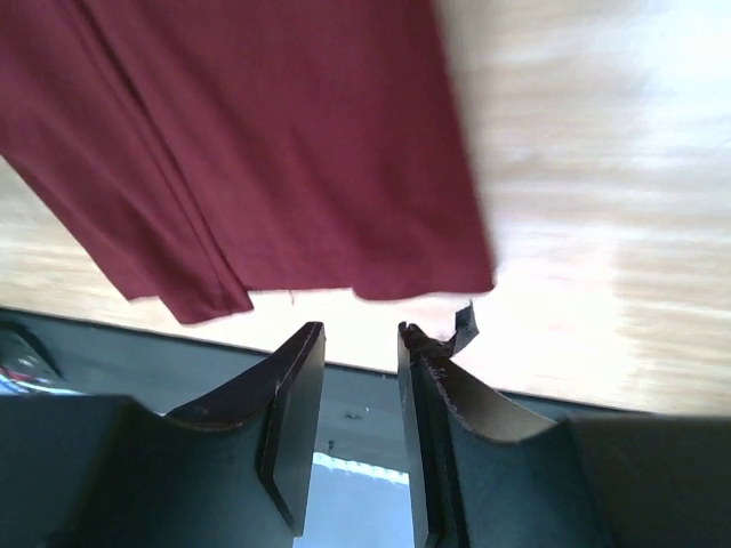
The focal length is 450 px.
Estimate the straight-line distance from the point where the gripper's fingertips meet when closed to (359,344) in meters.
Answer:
0.103

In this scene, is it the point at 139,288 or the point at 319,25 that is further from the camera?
the point at 139,288

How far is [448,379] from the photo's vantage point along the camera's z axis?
0.093 m

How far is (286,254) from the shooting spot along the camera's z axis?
0.702 feet

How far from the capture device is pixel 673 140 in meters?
0.133

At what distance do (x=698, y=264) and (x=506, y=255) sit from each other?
0.215 ft

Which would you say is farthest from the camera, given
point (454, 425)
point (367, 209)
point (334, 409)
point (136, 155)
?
point (334, 409)

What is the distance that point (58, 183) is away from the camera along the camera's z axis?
0.747ft

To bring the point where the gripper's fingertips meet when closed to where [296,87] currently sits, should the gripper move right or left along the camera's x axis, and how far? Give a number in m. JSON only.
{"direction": "left", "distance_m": 0.023}

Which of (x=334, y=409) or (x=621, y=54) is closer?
(x=621, y=54)

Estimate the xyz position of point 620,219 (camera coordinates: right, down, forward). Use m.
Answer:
(0.088, -0.019, 0.155)

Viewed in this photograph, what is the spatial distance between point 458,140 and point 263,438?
0.401 feet

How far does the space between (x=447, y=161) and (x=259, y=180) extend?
81 mm

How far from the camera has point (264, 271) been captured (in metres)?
0.226

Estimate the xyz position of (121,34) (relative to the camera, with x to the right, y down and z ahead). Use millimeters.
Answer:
(-93, -90, 167)

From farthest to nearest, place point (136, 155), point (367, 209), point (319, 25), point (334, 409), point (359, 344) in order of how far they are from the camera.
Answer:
point (334, 409), point (359, 344), point (136, 155), point (367, 209), point (319, 25)

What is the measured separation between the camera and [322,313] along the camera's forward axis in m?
0.242

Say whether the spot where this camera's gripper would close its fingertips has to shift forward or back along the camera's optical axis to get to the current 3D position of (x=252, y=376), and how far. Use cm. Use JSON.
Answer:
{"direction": "back", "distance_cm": 5.7}

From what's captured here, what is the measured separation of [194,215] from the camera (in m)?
0.215

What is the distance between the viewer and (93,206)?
22.6cm

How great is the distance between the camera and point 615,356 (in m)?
0.196

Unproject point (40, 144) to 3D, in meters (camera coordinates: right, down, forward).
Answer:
(-0.164, -0.065, 0.221)

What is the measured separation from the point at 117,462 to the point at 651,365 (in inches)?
8.48

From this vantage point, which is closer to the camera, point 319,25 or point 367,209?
point 319,25

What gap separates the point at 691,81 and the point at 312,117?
118 millimetres

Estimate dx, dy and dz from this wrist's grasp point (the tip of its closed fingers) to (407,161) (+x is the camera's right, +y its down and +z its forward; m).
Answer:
(0.017, -0.059, 0.015)

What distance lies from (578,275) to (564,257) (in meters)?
0.010
